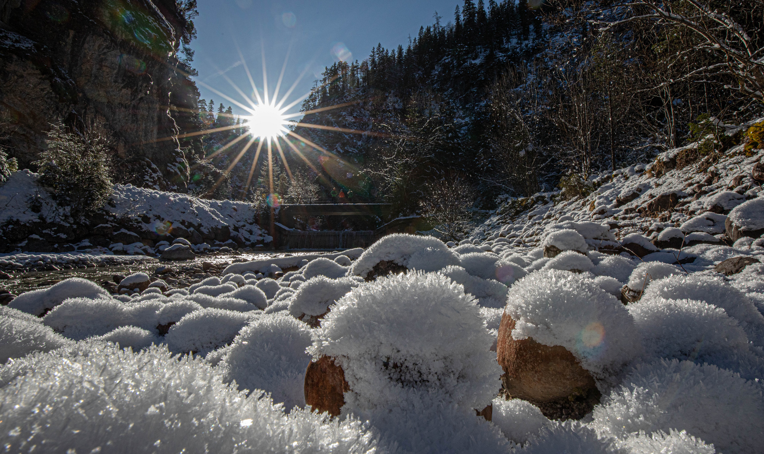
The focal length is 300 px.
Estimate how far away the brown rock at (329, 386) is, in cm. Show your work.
Opposite edges: (329, 356), (330, 414)
True span ≈ 23.2 cm
Span in the image = √((330 - 329)² + (414 - 356)²) = 58 px
Distance from the camera = focal length · true span / span in the image = 300 · 23.2 / 58 = 120.0 cm
